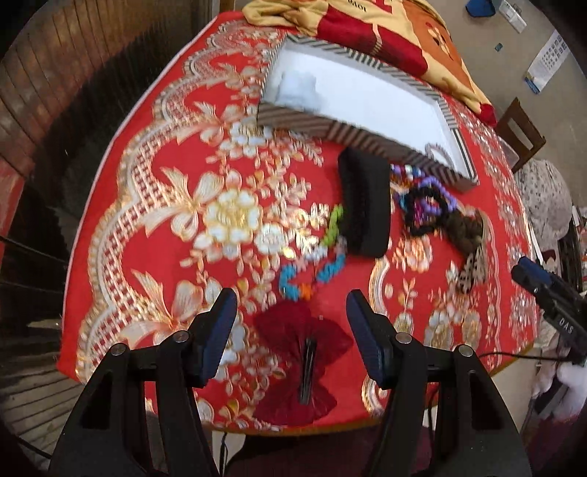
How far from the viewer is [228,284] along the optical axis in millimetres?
178

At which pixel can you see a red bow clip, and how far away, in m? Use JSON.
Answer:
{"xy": [303, 363], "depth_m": 0.154}

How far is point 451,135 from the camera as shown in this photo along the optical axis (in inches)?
11.89

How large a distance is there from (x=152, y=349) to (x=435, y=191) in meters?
0.29

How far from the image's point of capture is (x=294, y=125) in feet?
0.73

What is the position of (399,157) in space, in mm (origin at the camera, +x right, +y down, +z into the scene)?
(134, -101, 242)

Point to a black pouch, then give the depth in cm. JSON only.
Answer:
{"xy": [364, 206], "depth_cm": 18.5}

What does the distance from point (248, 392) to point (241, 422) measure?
0.096 ft

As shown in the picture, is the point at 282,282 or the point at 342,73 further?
the point at 342,73

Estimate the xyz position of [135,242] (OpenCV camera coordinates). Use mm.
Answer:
(-140, 2, 170)

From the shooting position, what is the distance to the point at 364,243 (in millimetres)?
180

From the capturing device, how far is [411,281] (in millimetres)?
215

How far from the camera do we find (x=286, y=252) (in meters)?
0.20

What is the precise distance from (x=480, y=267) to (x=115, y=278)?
1.323ft

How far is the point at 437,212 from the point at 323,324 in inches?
7.50

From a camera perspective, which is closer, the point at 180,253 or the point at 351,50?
the point at 180,253

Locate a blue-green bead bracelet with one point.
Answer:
(316,260)

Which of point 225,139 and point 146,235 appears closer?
point 146,235

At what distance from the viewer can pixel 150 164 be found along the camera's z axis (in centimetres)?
19.2

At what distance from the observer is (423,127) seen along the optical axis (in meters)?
0.30
